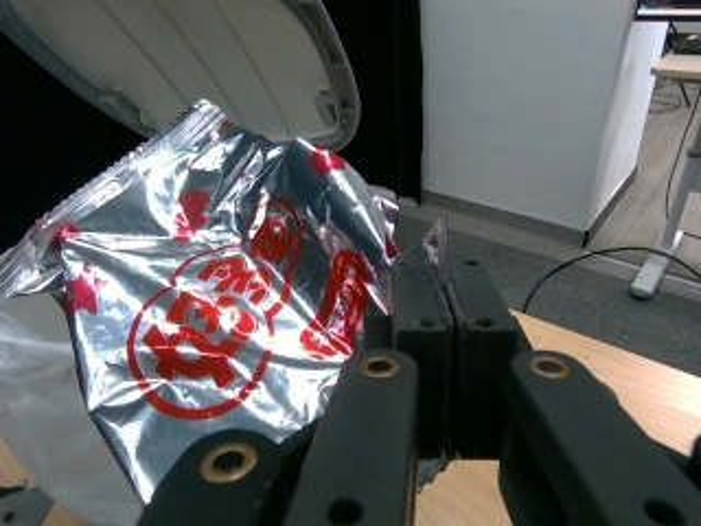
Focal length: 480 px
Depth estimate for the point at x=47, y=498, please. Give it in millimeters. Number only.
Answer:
413
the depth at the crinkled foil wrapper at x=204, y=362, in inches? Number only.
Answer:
4.2
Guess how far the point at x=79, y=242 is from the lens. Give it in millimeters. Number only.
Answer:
127
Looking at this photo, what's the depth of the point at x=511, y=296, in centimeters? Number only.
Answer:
157.7
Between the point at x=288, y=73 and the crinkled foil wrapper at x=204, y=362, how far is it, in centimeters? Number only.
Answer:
22.0
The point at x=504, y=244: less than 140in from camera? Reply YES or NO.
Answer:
YES
